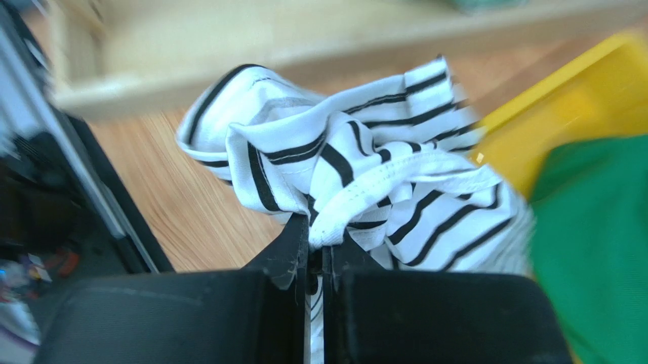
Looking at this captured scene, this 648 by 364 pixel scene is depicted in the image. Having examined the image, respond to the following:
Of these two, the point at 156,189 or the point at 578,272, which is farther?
the point at 156,189

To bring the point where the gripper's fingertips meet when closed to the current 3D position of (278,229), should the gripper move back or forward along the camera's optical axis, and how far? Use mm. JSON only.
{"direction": "forward", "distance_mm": 184}

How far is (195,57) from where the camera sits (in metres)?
0.361

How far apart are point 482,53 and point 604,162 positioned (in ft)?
0.489

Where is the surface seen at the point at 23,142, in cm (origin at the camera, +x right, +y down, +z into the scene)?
(-32.7, -4.2, 35.7)

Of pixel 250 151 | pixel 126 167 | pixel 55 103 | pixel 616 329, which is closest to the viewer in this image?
pixel 250 151

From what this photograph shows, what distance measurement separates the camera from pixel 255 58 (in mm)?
357

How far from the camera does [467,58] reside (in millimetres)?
335

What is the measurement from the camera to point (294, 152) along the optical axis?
0.122m

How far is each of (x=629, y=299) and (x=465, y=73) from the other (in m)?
0.242

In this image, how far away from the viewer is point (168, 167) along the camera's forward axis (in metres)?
0.350

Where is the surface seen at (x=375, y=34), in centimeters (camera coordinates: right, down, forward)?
(6.1, -15.9, 35.3)

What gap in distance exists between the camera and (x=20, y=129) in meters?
0.361

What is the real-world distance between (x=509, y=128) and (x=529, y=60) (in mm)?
80

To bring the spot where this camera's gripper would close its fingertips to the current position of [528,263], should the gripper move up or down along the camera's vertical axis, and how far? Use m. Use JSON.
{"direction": "down", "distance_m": 0.056}

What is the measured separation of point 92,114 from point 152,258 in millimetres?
159

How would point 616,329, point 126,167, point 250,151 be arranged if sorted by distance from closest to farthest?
point 250,151, point 616,329, point 126,167

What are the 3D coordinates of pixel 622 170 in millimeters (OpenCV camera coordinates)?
(234, -8, 250)

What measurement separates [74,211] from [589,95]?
521mm

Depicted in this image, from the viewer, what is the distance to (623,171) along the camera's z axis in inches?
9.82

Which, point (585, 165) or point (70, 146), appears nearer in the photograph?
point (585, 165)

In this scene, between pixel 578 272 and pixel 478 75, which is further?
pixel 478 75

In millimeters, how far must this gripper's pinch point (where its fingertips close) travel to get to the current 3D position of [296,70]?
205

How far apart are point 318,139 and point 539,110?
31.4cm

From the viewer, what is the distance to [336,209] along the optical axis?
0.333 feet

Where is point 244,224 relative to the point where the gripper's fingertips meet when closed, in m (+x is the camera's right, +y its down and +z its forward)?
(-0.077, 0.028, 0.186)

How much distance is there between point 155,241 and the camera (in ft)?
1.113
